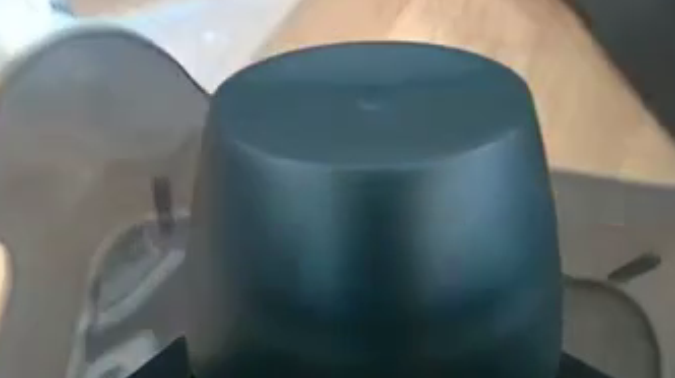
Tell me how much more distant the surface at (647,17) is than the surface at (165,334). about 43 millimetres
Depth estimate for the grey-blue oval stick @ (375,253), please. about 67 millimetres
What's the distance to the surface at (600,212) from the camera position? about 206 millimetres
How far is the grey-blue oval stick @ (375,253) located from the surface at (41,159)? about 91 millimetres
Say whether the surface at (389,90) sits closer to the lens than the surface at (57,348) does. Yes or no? yes
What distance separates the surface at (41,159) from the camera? about 131 millimetres
